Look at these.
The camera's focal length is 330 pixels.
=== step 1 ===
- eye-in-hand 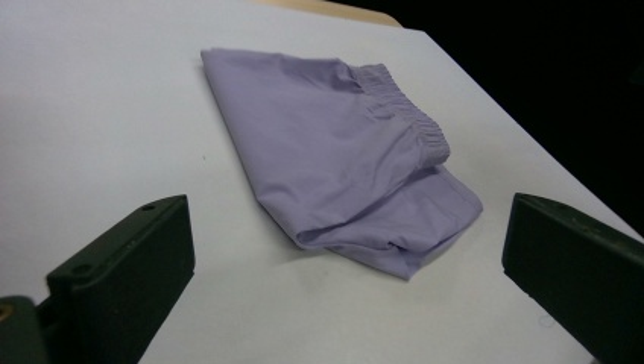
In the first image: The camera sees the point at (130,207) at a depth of 19.5 cm.
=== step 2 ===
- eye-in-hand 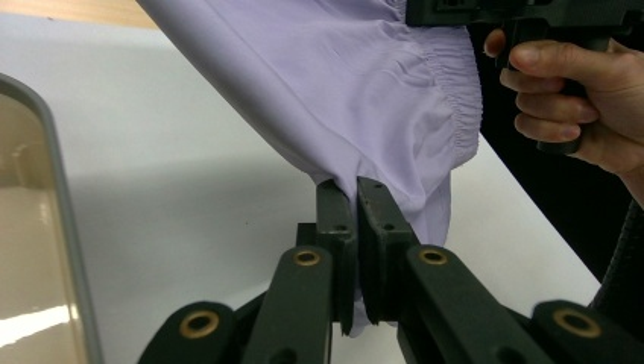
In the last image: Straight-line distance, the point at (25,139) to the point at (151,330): 14.2 cm.
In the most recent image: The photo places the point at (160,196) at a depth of 26.8 cm.
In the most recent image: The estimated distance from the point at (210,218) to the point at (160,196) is 4.4 cm.
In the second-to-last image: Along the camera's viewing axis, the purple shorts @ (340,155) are 27.8 cm out.
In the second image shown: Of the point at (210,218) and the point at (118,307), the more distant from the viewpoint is the point at (210,218).
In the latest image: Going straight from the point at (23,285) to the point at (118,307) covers 5.2 cm.
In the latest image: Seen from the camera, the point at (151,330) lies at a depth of 21.8 cm.
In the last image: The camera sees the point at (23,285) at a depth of 19.7 cm.
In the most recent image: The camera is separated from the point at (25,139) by 19.8 cm.
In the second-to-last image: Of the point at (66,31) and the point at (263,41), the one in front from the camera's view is the point at (66,31).
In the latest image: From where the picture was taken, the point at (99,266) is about 22.3 cm away.
